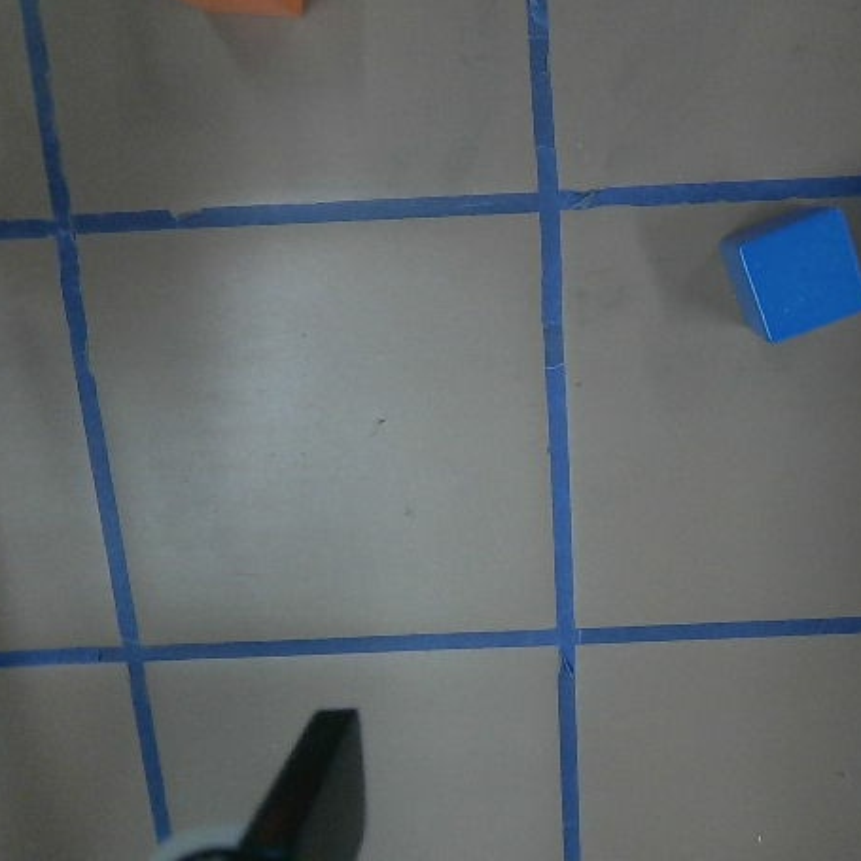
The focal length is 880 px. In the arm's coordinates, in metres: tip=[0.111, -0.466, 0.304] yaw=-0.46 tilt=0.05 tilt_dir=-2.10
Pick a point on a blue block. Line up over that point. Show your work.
Blue block: at (791, 265)
Going straight down, the gripper lands at: (584, 418)
Gap right in the image ~ 0.094 m
Gap up in the image ~ 0.078 m
Image right, in the arm's axes = (cos(yaw), sin(yaw)) = (cos(-0.46), sin(-0.46)) = (0.896, -0.444)
Image up, in the arm's axes = (-sin(yaw), cos(yaw)) = (0.444, 0.896)
Move = gap right * image right + gap up * image up = 0.094 * (0.896, -0.444) + 0.078 * (0.444, 0.896) = (0.119, 0.028) m
Target = tip + move = (0.111, -0.466) + (0.119, 0.028) = (0.230, -0.438) m
Length of the move = sqrt(0.119**2 + 0.028**2) = 0.122 m
Lined up before the move (within 0.02 m)? 0.122 >= 0.02, so no
